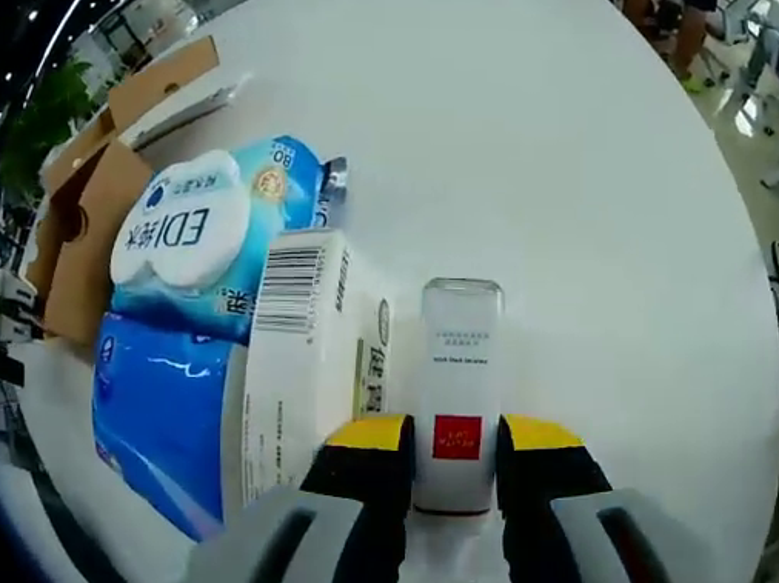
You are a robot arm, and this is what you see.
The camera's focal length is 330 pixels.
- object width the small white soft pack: 0.026 metres.
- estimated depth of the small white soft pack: 0.104 metres.
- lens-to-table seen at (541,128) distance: 0.176 metres.
